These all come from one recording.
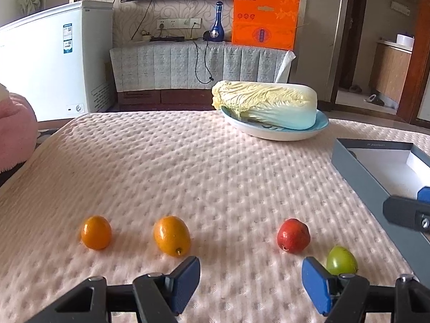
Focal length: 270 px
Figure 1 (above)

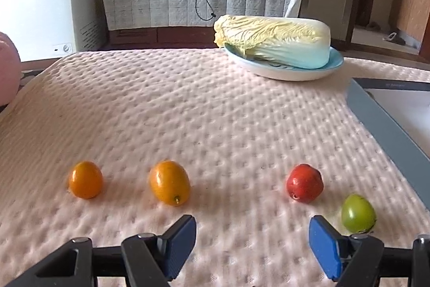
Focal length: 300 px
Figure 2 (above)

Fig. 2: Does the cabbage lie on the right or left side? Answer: right
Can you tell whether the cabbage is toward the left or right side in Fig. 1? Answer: right
